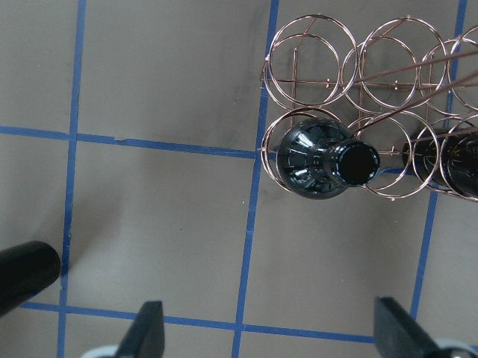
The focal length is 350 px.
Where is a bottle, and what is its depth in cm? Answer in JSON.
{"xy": [323, 160], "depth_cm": 24.3}
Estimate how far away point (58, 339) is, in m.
0.481
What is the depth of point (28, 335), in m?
0.480
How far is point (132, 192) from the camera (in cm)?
45.9
